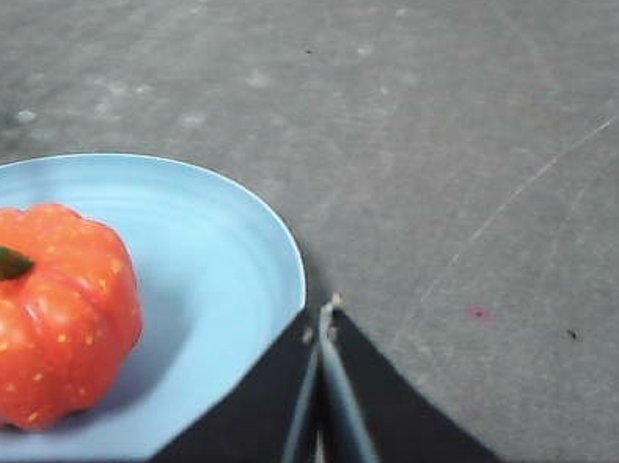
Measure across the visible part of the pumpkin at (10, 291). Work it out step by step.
Physical size ≈ 7.6 cm
Endpoints: (1, 209), (26, 428)
Apparent size = √((26 - 1)² + (428 - 209)²) = 220 px
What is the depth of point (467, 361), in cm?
27.5
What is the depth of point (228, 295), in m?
0.298
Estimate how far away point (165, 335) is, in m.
0.283
